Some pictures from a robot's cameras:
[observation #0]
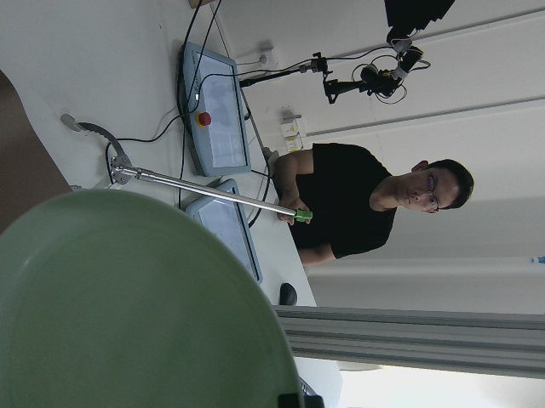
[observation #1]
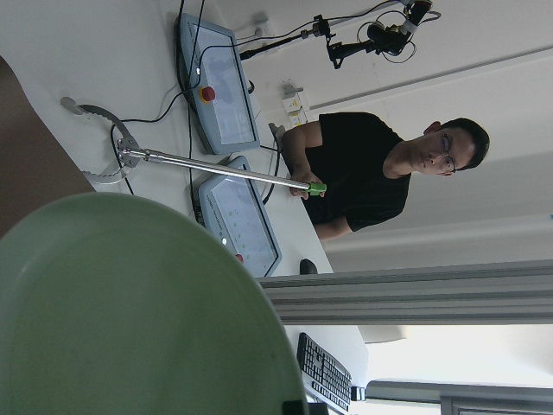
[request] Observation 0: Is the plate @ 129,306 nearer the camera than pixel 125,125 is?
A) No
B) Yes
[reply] B
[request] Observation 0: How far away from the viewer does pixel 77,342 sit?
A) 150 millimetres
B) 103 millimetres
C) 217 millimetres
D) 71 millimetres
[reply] C
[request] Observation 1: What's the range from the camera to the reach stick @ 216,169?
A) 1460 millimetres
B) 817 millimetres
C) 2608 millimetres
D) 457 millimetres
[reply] B
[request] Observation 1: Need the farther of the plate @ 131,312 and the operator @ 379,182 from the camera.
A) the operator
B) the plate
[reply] A
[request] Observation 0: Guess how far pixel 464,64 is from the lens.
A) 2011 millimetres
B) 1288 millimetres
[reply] A
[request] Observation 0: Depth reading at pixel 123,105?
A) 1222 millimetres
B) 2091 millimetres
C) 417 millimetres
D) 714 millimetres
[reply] D
